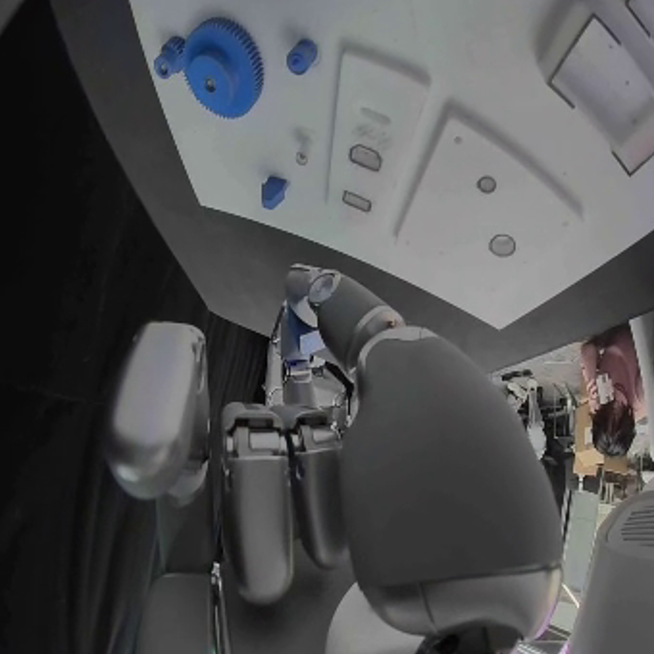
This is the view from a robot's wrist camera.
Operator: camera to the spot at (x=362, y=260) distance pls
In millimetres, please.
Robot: Approximately 280 millimetres
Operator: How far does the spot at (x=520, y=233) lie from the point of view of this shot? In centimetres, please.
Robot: Approximately 16.0 centimetres
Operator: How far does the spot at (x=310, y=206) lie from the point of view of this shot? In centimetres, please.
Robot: Approximately 24.3 centimetres
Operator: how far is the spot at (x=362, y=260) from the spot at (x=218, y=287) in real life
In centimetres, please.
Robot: Approximately 32.7 centimetres
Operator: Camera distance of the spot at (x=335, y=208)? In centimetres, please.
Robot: Approximately 22.9 centimetres
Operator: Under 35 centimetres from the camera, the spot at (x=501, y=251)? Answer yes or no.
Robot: Yes
